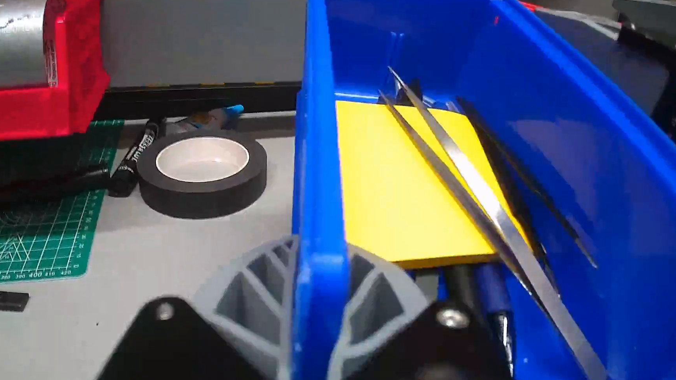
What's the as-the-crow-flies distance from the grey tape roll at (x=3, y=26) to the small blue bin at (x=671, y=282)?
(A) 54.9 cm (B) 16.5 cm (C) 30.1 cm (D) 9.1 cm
C
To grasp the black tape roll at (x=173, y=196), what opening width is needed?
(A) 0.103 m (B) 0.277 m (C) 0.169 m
A
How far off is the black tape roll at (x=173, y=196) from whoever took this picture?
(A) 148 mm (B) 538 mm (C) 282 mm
C
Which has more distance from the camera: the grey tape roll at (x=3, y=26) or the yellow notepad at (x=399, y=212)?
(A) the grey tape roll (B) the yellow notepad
A
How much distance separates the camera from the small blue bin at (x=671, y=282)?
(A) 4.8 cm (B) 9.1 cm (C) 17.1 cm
B
